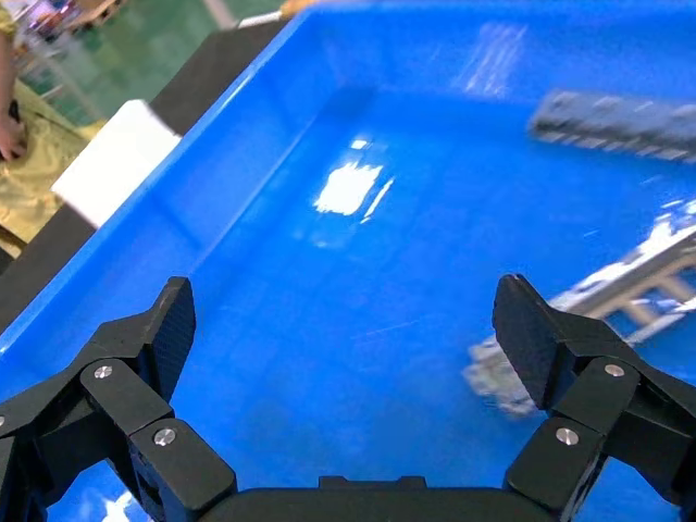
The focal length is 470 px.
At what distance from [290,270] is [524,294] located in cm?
19.2

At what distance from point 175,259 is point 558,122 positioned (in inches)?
10.45

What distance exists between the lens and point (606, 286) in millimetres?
229

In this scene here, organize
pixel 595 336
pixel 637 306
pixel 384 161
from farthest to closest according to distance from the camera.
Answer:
pixel 384 161 → pixel 637 306 → pixel 595 336

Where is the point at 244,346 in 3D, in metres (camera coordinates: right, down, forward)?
(-0.064, 0.053, 0.287)

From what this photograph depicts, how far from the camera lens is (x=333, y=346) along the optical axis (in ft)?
0.893

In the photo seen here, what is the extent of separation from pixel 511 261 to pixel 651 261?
0.067 m

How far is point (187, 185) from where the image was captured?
0.315 metres

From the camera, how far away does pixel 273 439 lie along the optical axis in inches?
9.83

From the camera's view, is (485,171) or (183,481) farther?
(485,171)

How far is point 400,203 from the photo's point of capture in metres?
0.319

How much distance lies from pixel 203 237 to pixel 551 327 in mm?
264

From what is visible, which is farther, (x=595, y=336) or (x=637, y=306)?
(x=637, y=306)

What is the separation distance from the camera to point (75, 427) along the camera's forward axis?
9.5 centimetres

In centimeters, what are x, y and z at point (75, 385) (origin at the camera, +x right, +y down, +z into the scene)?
(-6.1, 2.8, 10.2)

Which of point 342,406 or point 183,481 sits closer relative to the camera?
point 183,481

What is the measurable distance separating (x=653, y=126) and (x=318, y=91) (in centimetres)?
24.0

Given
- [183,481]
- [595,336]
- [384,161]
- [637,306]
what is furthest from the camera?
[384,161]

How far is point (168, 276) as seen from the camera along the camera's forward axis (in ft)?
1.048

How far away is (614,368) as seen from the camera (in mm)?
106

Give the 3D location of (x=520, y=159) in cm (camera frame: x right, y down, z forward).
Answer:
(11.1, -6.6, 31.4)

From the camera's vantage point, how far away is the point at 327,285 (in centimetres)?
29.7

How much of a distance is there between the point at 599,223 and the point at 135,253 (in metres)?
0.278
